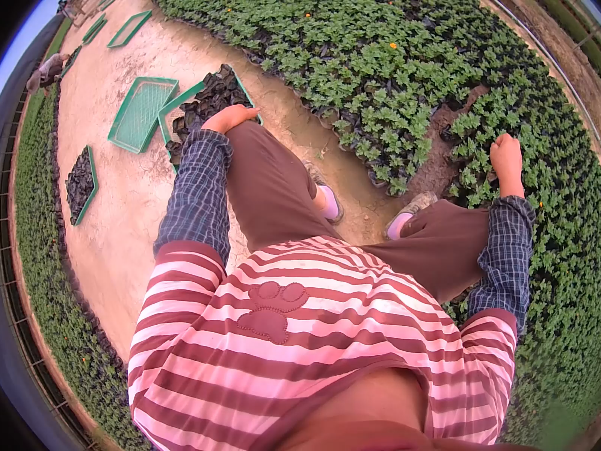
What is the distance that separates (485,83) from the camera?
69.6 centimetres

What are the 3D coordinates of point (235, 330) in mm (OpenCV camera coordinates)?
(-57, 90, 181)

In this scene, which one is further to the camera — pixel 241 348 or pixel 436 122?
pixel 436 122

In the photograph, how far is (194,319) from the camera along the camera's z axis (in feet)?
0.618

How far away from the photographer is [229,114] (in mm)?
416

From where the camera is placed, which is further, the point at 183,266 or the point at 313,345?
the point at 183,266

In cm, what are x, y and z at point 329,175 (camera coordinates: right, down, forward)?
(10.0, -17.5, 80.3)

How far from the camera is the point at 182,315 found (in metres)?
0.187

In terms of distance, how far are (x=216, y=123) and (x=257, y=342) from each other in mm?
384

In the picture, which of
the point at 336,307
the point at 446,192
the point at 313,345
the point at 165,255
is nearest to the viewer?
the point at 313,345

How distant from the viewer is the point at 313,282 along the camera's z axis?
24.9cm

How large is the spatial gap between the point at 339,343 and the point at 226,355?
96mm

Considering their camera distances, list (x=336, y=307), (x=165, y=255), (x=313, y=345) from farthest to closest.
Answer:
1. (x=165, y=255)
2. (x=336, y=307)
3. (x=313, y=345)

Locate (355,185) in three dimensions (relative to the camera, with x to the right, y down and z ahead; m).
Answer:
(0.196, -0.143, 0.808)

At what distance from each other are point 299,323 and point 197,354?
9.5 centimetres

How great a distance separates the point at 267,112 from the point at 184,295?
0.830 m

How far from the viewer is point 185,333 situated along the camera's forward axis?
0.550 feet

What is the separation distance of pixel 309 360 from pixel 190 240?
7.64 inches

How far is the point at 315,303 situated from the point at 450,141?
2.809ft

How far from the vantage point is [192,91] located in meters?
0.851

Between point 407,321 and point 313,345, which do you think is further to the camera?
point 407,321

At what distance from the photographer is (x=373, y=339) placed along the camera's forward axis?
18.8cm

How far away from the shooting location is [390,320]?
0.724ft
